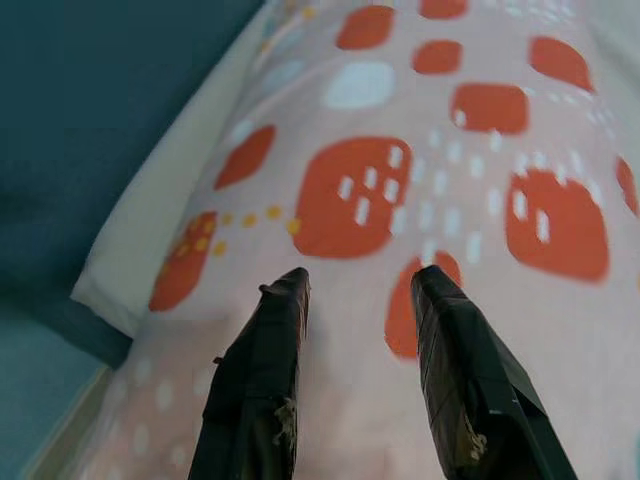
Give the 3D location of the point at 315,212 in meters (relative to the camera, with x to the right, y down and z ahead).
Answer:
(-0.003, -0.012, 0.230)

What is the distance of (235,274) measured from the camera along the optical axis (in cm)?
22.2

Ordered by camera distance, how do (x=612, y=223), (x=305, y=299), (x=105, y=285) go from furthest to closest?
(x=105, y=285)
(x=612, y=223)
(x=305, y=299)

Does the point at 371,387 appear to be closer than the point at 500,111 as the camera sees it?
Yes

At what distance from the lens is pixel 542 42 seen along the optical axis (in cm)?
31.2

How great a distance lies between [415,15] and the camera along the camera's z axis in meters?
0.33

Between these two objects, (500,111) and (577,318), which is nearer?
(577,318)

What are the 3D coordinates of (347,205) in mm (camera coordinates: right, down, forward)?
(15, -16, 229)

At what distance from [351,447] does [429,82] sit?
0.757 feet

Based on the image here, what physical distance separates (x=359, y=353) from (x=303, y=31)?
28.9 cm

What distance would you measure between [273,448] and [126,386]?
0.20 metres

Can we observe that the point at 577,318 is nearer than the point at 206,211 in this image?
Yes

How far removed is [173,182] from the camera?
45.6cm

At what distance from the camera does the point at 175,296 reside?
0.23 metres

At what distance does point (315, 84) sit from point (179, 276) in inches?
6.51

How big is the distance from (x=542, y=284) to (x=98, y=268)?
0.41m

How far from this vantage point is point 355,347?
0.628ft

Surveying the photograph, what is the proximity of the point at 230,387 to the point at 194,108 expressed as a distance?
0.50 meters

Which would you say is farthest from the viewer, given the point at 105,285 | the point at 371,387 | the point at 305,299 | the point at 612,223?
the point at 105,285

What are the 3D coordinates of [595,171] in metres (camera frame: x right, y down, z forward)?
(0.169, -0.038, 0.249)

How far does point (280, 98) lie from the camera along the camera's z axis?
0.992ft

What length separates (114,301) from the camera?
1.384ft

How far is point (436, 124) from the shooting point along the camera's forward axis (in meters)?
0.26
